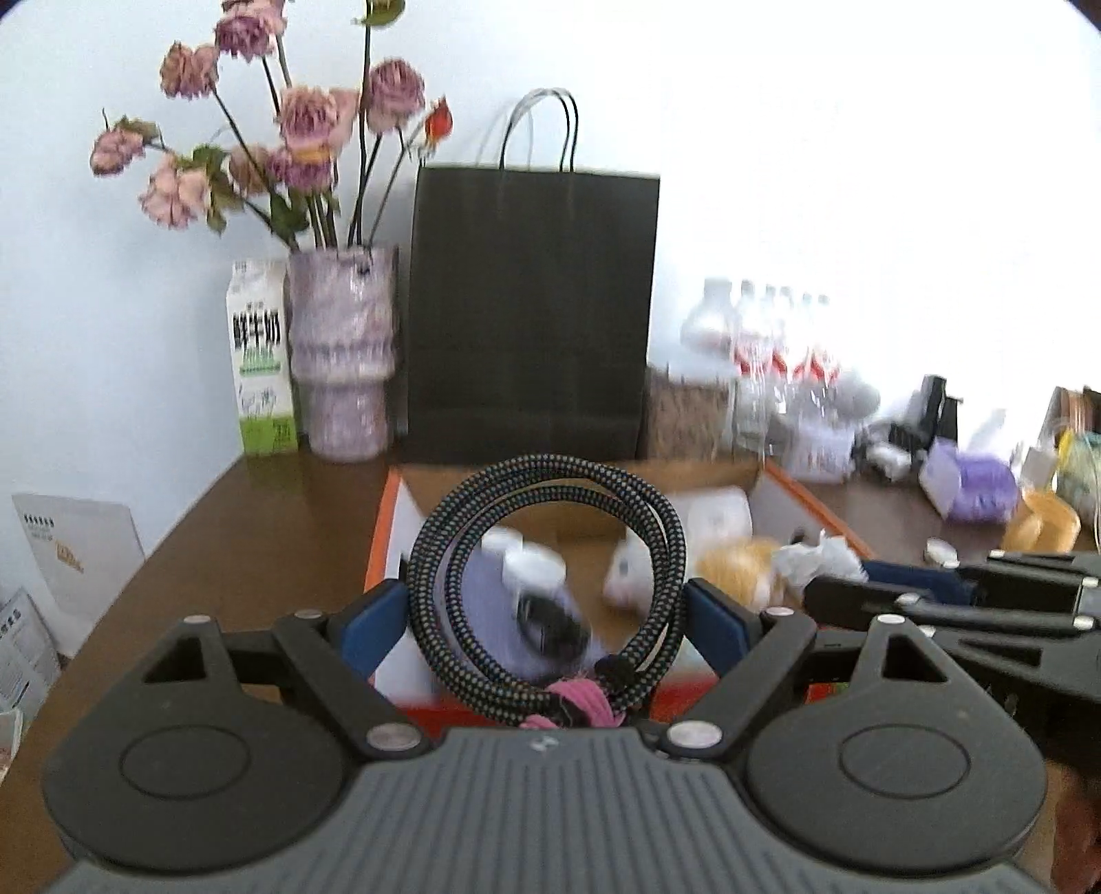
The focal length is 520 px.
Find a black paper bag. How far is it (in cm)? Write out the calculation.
Position in the image: (533, 268)
Edge pixels: (408, 309), (647, 325)
Apparent size = sqrt((647 - 408)**2 + (325 - 309)**2) = 240 px
Actual size ~ 25.0 cm
Distance = focal length * actual size / apparent size = 520 * 25.0 / 240 = 54.2 cm
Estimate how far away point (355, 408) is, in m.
0.550
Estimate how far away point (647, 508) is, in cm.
15.3
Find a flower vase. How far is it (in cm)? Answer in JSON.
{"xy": [342, 293], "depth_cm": 48.0}
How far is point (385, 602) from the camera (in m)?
0.123
